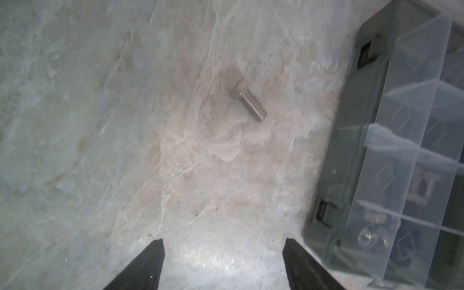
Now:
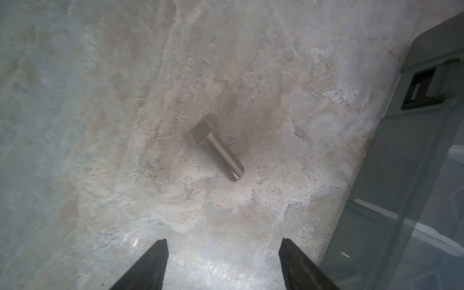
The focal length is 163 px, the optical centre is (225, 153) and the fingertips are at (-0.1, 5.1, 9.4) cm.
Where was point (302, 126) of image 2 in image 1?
[299, 85]
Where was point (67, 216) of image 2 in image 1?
[153, 154]
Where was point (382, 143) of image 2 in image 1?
[349, 91]
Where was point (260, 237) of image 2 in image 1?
[279, 162]
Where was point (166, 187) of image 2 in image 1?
[216, 131]
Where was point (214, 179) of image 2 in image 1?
[247, 124]
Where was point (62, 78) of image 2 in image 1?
[147, 62]
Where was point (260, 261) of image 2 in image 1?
[280, 179]
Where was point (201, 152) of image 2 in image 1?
[237, 106]
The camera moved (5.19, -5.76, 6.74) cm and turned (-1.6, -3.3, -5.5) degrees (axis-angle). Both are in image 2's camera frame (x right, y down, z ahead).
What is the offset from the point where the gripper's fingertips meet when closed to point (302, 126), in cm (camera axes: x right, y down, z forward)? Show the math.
Match in image 1: (299, 85)
Lens distortion: small, but non-square pixels can throw off triangulation
Estimated depth ≈ 13.9 cm
Right of the camera ≈ 6.7 cm
Down from the camera ≈ -2.2 cm
Offset = (right, down, depth) - fingertips = (6.7, -2.2, 13.9) - (-0.1, 5.1, 9.4) = (6.8, -7.3, 4.5) cm
If I closed now, would that point be between the fingertips? no
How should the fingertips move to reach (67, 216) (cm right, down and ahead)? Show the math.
Match in image 1: (153, 154)
Lens distortion: small
Without the rotation = (153, 154) rotated by (1.6, 3.3, 5.5) degrees = (164, 143)
Parallax in x = 164 - 67 = 97 px
Pixels from centre = 164 - 225 = -61 px
Depth = (focal length × move right - pixels from centre × move ahead) / parallax = (163 × 5.19 - (-61) × 6.74) / 97 = (845.97 - (-411.14)) / 97 = 1257.11 / 97 = 13.0 cm
Right of the camera ≈ -12.6 cm
Down from the camera ≈ 4.7 cm
Offset = (right, down, depth) - fingertips = (-12.6, 4.7, 13.0) - (-0.1, 5.1, 9.4) = (-12.5, -0.4, 3.6) cm
If I closed now, would that point be between the fingertips? no
